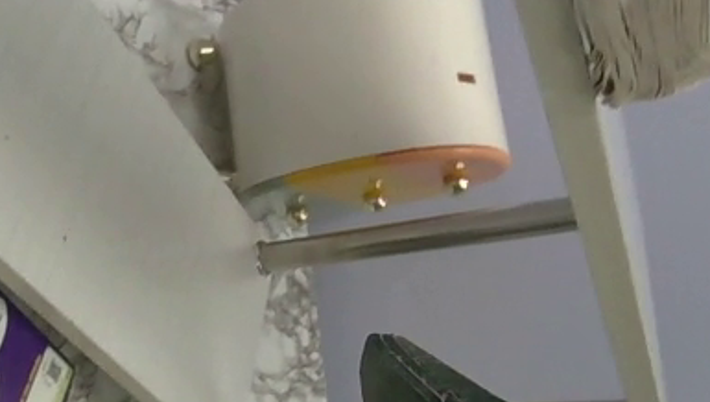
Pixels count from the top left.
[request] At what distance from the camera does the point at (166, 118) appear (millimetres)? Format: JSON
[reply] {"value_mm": 568}
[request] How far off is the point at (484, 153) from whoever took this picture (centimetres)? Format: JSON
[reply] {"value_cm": 68.3}
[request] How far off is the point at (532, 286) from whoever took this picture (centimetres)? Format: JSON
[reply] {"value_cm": 90.2}
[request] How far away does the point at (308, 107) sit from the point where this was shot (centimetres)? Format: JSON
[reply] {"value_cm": 66.5}
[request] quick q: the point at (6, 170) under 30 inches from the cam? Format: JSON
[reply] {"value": true}
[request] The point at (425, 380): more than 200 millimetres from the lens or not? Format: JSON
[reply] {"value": false}
